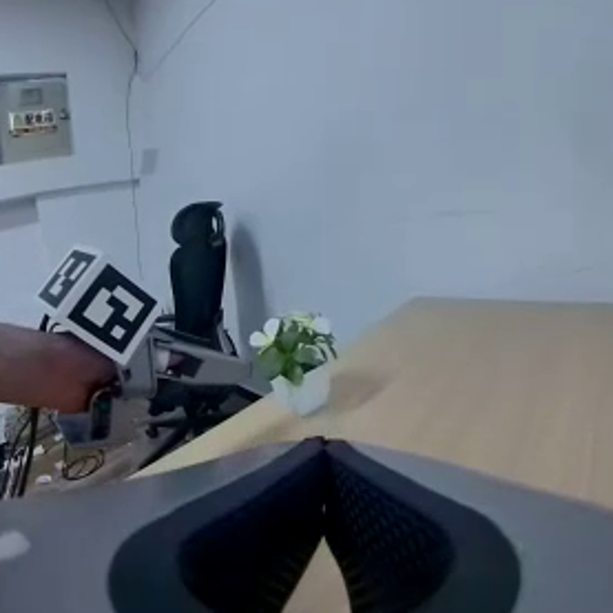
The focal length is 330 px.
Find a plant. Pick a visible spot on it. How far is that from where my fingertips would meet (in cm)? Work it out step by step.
Where the fingertips would meet: pixel (305, 442), depth ≈ 10.7 cm
Plant: pixel (293, 344), depth ≈ 43.3 cm
Forward = object depth − fingertip depth = 43.3 − 10.7 = 32.6 cm
Right of the fingertips ≈ -3.6 cm
Down from the fingertips ≈ 2.5 cm
Total distance = √(forward² + right² + down²) = √(32.6² + (-3.6)² + 2.5²) = 32.9 cm
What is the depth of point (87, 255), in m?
0.233
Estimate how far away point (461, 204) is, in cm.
80.5
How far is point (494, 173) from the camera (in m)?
0.728
